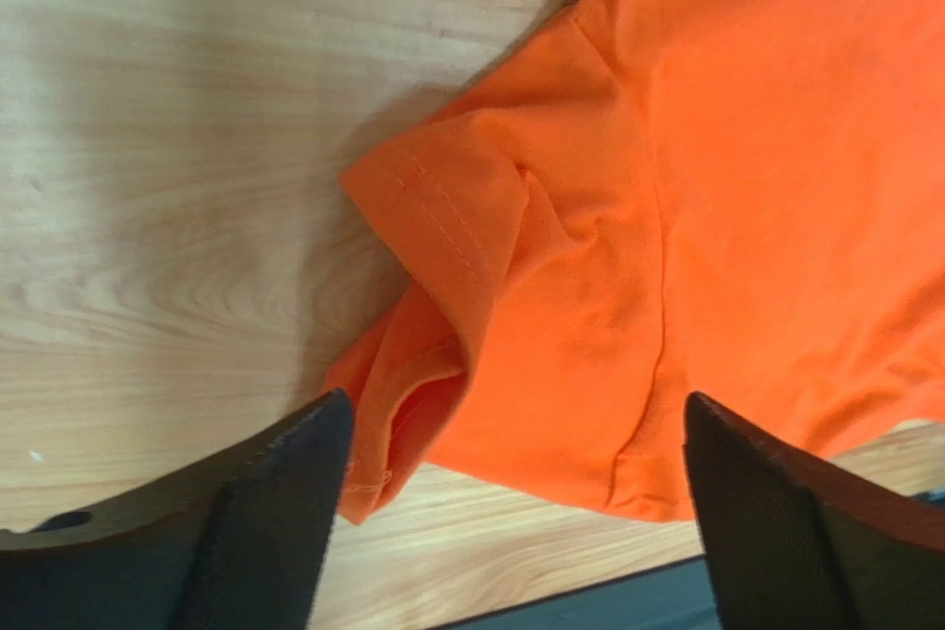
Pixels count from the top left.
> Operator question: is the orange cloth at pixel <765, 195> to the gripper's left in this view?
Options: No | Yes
No
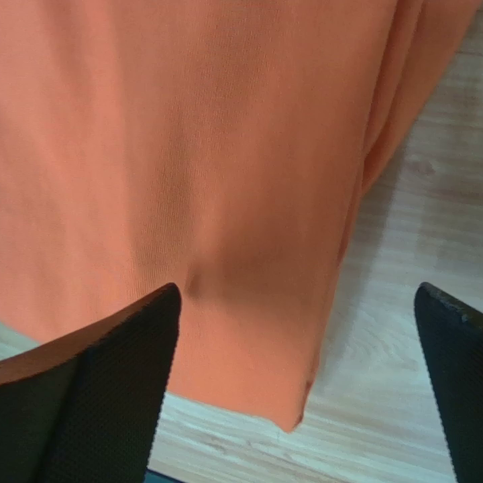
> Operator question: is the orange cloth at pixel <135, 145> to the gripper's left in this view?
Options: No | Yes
Yes
